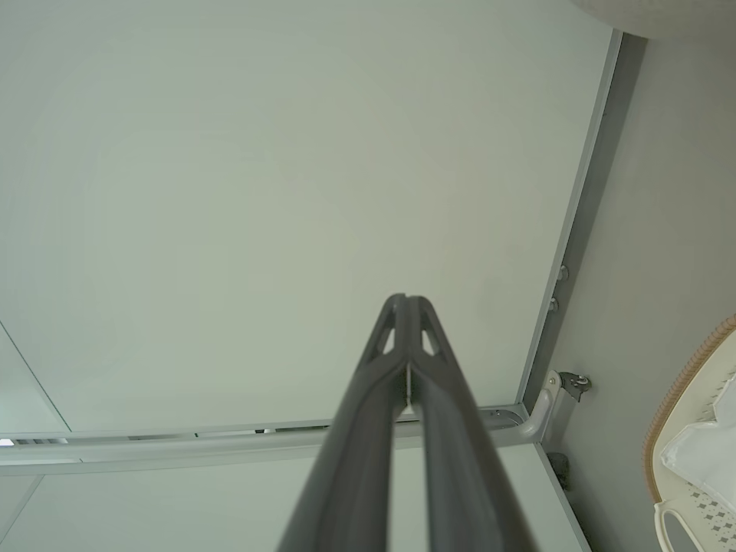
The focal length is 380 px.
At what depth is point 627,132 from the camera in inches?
25.04

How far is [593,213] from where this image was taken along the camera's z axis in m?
0.741

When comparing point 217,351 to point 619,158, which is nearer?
point 619,158

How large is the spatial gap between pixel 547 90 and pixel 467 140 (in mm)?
151

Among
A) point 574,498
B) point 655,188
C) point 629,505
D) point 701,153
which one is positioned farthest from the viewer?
point 574,498

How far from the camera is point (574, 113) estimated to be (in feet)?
2.013

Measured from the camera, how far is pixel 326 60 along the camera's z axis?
1.877ft

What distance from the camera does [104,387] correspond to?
0.873 metres

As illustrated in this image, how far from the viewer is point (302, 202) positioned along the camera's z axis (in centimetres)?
67.8

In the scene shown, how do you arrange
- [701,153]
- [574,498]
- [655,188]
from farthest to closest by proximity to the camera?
1. [574,498]
2. [655,188]
3. [701,153]

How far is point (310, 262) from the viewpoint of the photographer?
2.414 feet

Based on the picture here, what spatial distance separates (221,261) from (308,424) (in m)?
0.456

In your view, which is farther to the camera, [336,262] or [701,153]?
[336,262]

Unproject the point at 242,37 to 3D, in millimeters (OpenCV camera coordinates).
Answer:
(-182, -347, 551)

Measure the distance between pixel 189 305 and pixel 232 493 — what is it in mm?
391

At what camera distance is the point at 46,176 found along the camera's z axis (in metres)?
0.627

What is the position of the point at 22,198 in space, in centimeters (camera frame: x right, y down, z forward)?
(-57.3, -12.8, 64.3)

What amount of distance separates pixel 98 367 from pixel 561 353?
105.2 centimetres

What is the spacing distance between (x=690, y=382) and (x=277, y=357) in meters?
0.719

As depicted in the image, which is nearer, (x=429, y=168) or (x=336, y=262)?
(x=429, y=168)

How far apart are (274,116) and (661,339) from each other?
0.719m

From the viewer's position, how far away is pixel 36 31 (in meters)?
0.528

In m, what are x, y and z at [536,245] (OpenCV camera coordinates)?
(0.342, -0.062, 0.742)
